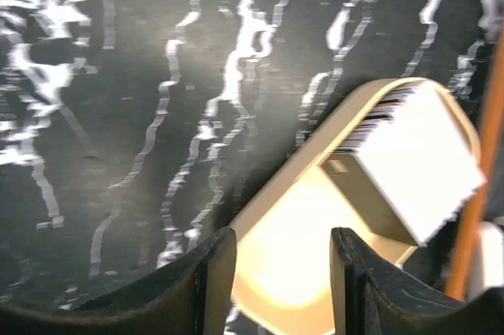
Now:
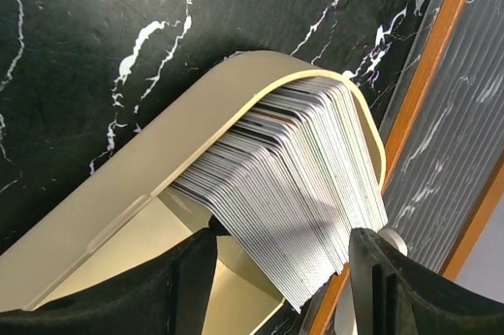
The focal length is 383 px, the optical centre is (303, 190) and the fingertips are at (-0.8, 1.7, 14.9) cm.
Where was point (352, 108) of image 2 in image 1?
[437, 97]
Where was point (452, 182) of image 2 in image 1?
out of view
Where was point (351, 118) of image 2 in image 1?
[438, 104]
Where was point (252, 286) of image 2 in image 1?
[389, 239]
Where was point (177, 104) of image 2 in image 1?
[332, 113]
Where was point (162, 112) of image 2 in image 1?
[324, 120]
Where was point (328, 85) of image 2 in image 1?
[417, 83]
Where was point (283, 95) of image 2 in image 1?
[392, 94]
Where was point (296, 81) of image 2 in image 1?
[398, 86]
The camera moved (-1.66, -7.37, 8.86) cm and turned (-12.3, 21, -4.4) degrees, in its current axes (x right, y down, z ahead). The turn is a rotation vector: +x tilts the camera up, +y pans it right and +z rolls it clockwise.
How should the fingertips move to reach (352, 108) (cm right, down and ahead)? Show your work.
Match in image 1: (437, 97)
Lens distortion: small
With the camera's turn undone = (437, 97) rotated by (12.3, -21, 4.4) degrees = (305, 18)
Shift in y = 18 − 108 = -90 px
Pixels from centre = 18 − 190 = -172 px
Depth = (focal length × move down − pixels from centre × move ahead) / shift = (383 × (-7.37) − (-172) × 8.86) / (-90) = (-2822.71 − (-1523.92)) / (-90) = -1298.79 / (-90) = 14.4 cm
Right of the camera = (x − centre x) × depth / focal length = (352 − 303) × 14.4 / 383 = 1.8 cm
Down from the camera = (y − centre y) × depth / focal length = (108 − 190) × 14.4 / 383 = -3.1 cm
From the fingertips = (right, down, depth) − fingertips = (1.8, -3.1, 14.4) − (-0.8, 1.7, 14.9) = (2.6, -4.8, -0.5) cm
Would the fingertips close on that exact spot? no
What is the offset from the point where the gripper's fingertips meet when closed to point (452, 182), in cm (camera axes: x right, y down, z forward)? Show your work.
Match in image 1: out of view, so can't triangulate
Depth by eye ≈ 32.2 cm
Right of the camera = (x − centre x) × depth / focal length = (452 − 303) × 32.2 / 383 = 12.5 cm
Down from the camera = (y − centre y) × depth / focal length = (182 − 190) × 32.2 / 383 = -0.7 cm
From the fingertips = (right, down, depth) − fingertips = (12.5, -0.7, 32.2) − (-0.8, 1.7, 14.9) = (13.3, -2.4, 17.3) cm
Would the fingertips close on that exact spot? no
